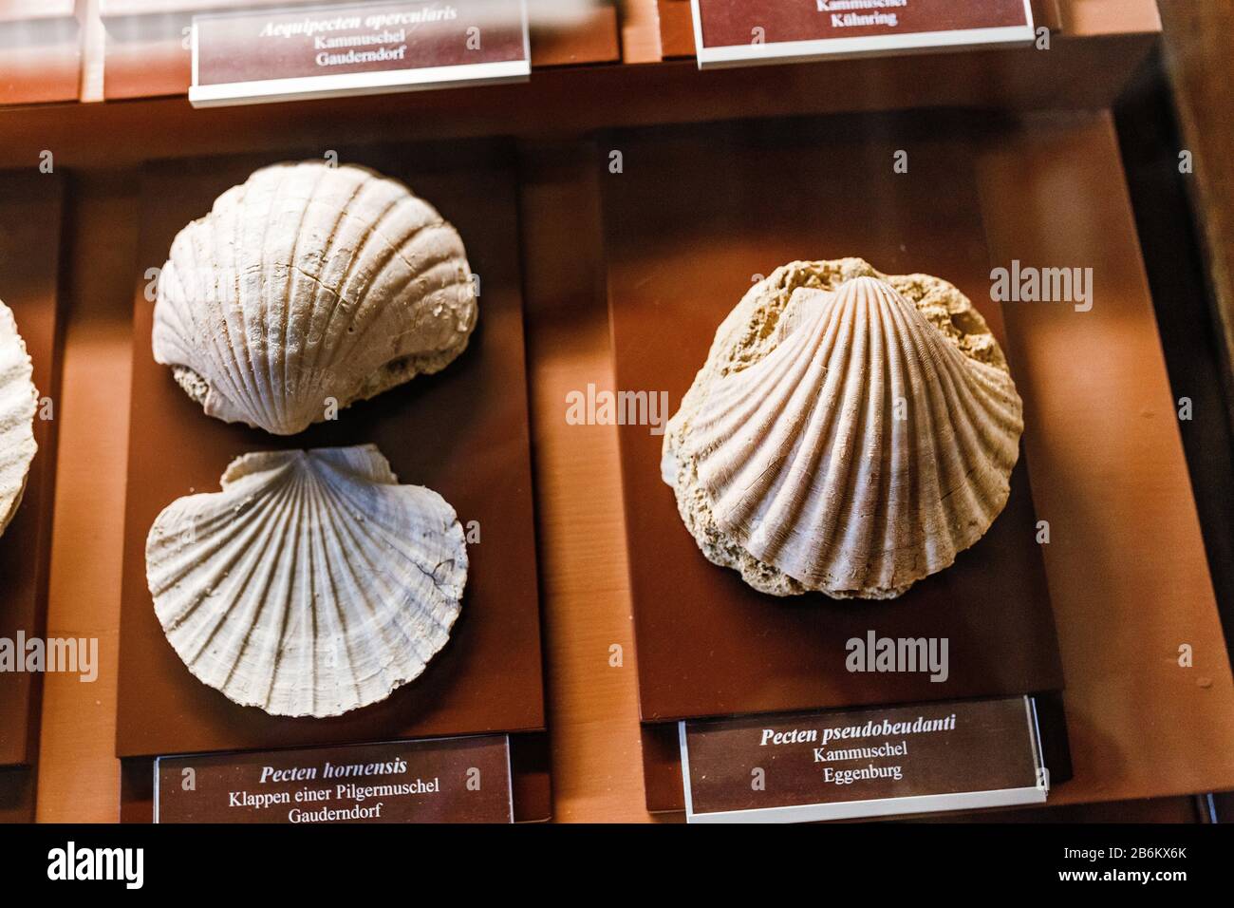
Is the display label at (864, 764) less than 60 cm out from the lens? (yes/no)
Yes.

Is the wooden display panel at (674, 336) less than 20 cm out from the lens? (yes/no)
No.

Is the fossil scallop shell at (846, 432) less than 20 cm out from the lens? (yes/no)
No.

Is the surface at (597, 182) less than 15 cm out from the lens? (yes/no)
No.

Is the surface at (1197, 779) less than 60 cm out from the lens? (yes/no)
Yes.

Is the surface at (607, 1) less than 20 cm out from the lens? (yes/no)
No.

